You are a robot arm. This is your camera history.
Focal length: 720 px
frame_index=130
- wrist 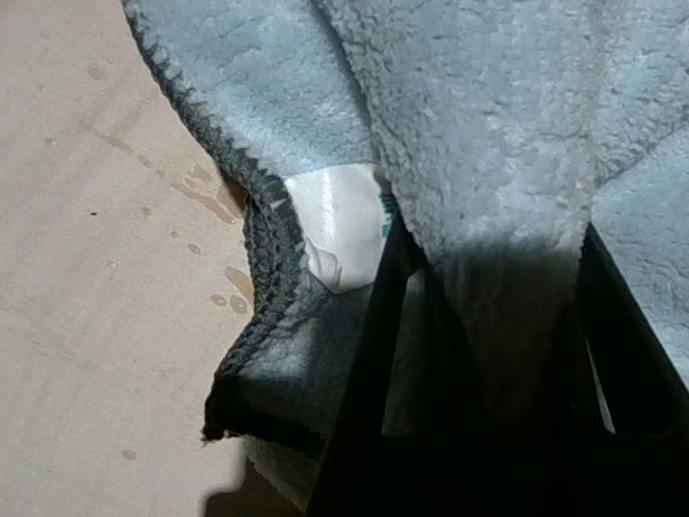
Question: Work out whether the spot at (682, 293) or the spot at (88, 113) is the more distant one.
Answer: The spot at (88, 113)

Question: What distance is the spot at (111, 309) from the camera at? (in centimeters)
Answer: ~18.6 centimeters

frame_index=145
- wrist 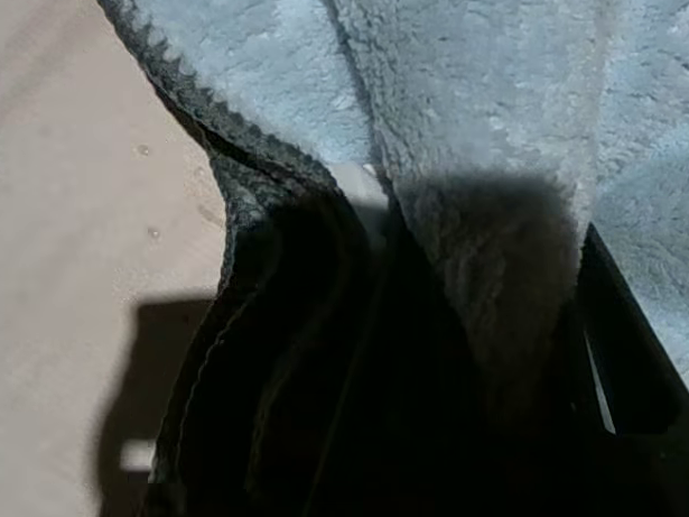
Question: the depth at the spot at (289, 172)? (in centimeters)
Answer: ~11.8 centimeters

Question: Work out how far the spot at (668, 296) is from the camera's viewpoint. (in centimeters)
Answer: ~12.1 centimeters

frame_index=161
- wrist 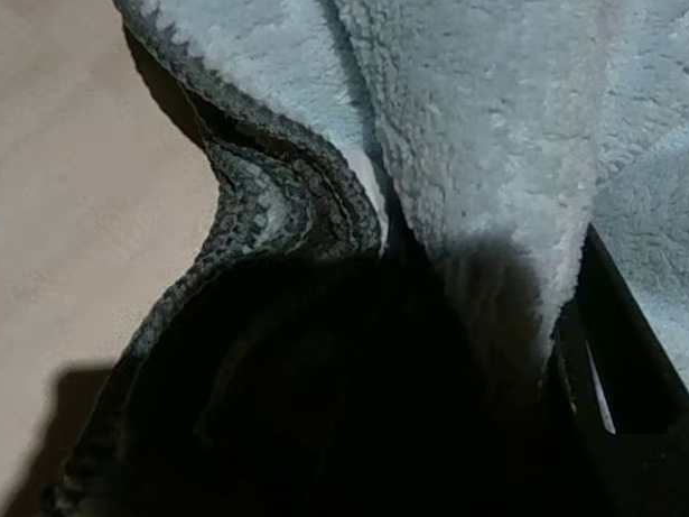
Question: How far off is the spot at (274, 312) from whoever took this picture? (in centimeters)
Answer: ~12.1 centimeters

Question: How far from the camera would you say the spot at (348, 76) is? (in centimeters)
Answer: ~12.0 centimeters

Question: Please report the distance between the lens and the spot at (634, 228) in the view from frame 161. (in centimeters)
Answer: ~12.1 centimeters

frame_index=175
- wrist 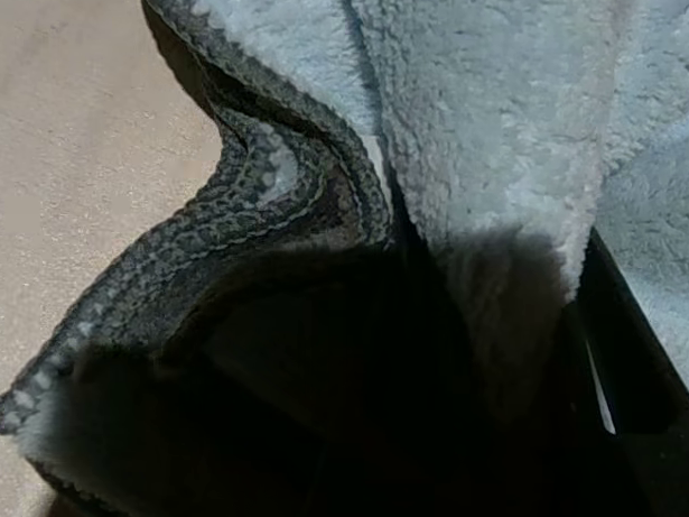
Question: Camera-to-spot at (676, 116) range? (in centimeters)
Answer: ~12.8 centimeters

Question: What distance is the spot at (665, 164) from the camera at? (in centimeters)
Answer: ~12.8 centimeters

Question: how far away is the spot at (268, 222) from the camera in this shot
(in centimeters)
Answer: ~12.4 centimeters

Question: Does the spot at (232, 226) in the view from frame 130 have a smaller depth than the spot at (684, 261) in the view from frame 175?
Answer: Nope

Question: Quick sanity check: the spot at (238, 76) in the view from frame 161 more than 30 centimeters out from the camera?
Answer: Nope

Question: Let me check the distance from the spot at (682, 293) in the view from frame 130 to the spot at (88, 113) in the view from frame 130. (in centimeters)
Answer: ~14.7 centimeters

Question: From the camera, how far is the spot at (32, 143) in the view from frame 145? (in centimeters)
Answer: ~13.5 centimeters

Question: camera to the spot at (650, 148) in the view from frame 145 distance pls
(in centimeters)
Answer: ~11.9 centimeters

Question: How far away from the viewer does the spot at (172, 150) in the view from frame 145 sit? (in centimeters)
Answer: ~12.5 centimeters

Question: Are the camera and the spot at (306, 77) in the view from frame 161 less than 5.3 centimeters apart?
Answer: Nope

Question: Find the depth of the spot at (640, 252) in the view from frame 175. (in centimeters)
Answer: ~12.8 centimeters

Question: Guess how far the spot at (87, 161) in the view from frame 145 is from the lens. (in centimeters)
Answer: ~13.5 centimeters

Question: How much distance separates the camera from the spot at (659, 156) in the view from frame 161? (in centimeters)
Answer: ~12.1 centimeters

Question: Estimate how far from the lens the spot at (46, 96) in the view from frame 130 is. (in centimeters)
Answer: ~19.0 centimeters

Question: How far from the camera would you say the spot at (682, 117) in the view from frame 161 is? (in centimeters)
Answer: ~12.1 centimeters

